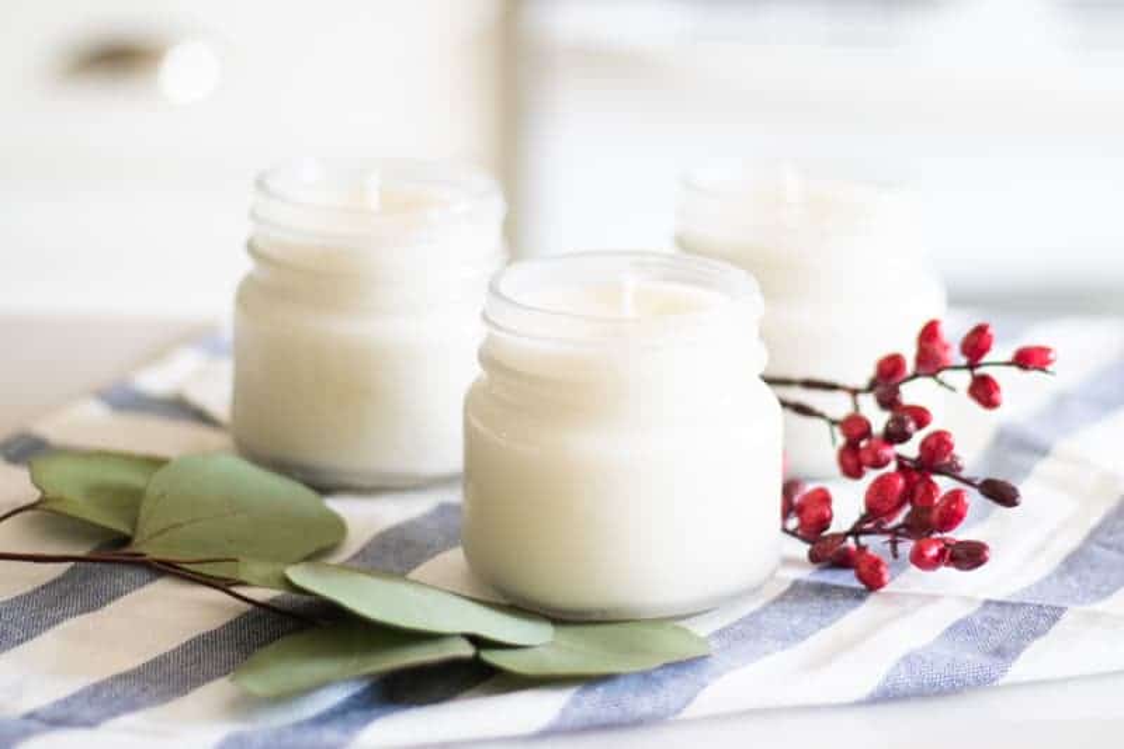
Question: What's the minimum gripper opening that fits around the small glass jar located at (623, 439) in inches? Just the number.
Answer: 2.4

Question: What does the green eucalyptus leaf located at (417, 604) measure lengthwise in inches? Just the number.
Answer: 2.0

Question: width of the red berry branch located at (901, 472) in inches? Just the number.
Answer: 2.2

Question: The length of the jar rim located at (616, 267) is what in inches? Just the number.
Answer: 2.1

